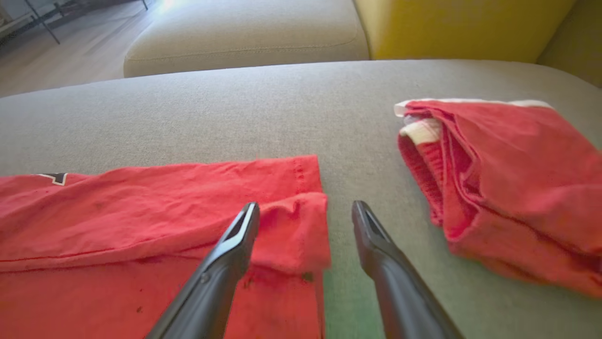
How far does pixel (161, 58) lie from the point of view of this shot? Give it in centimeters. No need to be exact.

51

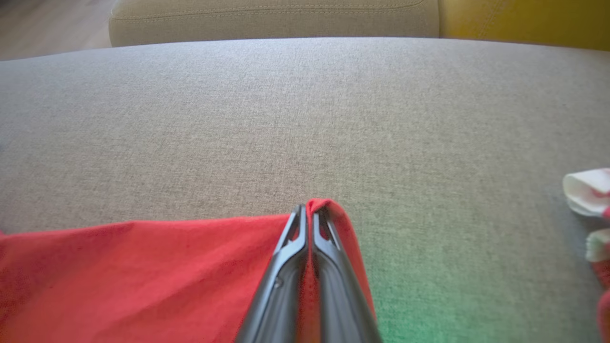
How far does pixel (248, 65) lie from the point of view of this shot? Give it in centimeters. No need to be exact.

20

